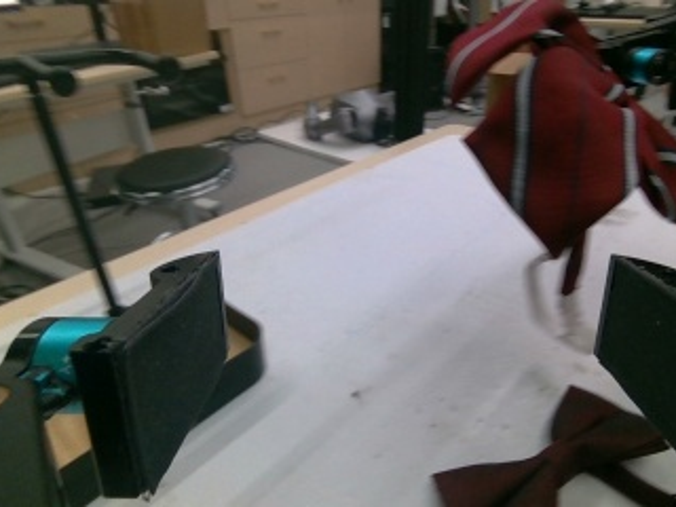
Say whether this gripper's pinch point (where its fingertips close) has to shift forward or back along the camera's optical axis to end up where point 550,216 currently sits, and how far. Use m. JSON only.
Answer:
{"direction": "forward", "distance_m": 0.089}

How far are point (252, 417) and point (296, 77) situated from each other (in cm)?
309.9

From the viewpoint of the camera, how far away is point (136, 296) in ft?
1.26

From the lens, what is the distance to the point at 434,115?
10.285ft

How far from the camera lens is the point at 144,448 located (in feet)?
0.22

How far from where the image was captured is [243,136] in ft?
9.36

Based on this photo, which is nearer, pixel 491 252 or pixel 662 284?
pixel 662 284

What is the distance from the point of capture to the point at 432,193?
0.53 meters

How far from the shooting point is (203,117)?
273.9cm

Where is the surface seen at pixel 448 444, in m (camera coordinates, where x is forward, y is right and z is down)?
(0.247, 0.061, 0.104)

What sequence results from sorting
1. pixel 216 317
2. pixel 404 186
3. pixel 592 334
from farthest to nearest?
pixel 404 186 > pixel 592 334 > pixel 216 317

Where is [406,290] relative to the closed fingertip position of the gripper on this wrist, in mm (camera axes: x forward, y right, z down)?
(257, 39, 22)

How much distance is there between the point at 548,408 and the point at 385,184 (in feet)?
1.13

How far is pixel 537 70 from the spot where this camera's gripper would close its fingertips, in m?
0.14

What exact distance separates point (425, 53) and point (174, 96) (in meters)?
1.68

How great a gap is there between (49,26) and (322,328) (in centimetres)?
241.0

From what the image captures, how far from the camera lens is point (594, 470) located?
225 millimetres

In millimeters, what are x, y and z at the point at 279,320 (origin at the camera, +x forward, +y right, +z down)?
(347, -43, 50)

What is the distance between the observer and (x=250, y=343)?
1.018ft

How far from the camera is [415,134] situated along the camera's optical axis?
155.9 centimetres

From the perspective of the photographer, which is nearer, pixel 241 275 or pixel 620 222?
pixel 241 275

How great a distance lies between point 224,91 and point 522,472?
293.3 cm

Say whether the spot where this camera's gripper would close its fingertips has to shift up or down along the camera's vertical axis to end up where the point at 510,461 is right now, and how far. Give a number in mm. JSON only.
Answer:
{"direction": "down", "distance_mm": 98}

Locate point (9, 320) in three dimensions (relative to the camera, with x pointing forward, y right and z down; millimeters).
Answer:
(399, -275, 56)

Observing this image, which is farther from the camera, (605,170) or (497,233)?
(497,233)

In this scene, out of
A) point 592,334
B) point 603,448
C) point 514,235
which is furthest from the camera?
point 514,235

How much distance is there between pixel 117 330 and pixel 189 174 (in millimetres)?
1240
